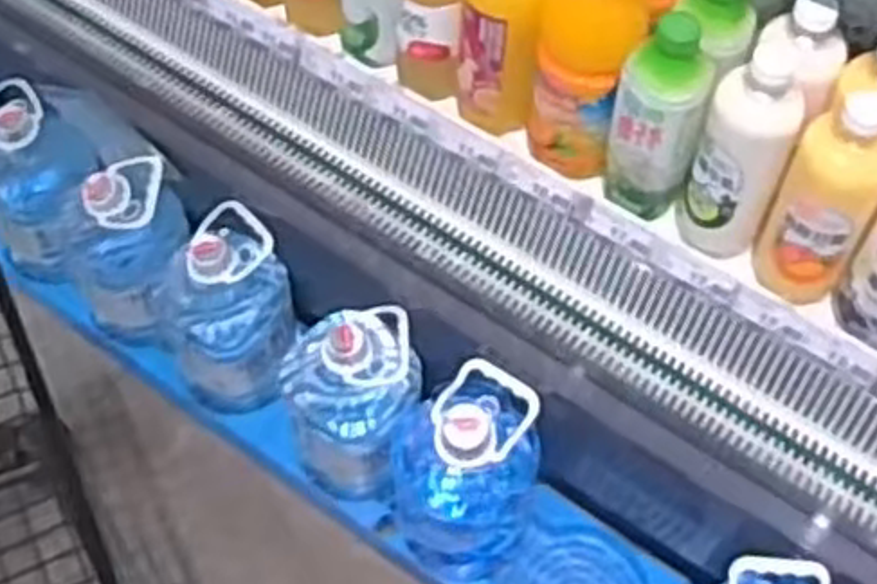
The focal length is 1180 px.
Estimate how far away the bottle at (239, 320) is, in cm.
140.0
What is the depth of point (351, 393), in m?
1.272
